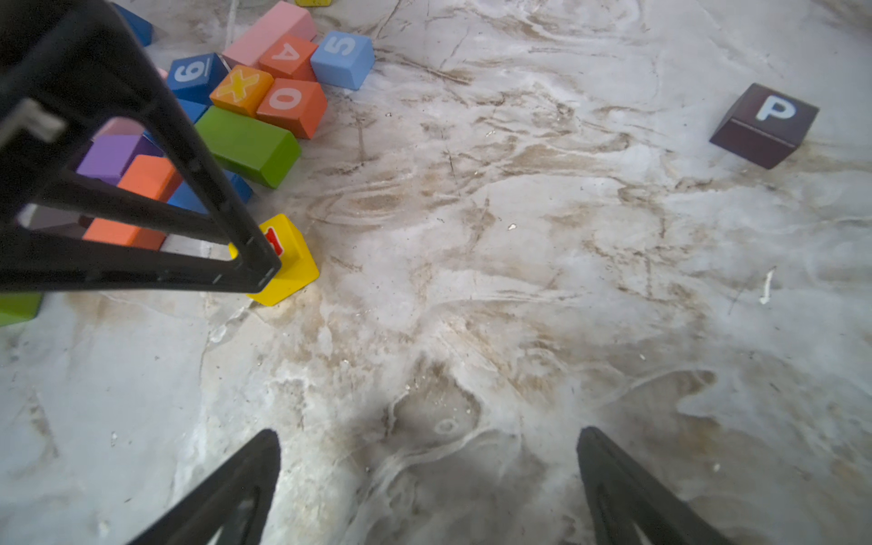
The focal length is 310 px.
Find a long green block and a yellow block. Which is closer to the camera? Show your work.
Long green block: pixel (259, 150), depth: about 16.8 cm
Yellow block: pixel (298, 273), depth: about 14.2 cm
Comparison: 14.2 < 16.8
Closer to the camera: yellow block
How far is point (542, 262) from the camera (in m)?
0.146
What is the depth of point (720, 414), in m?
0.117
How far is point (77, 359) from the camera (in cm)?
14.9
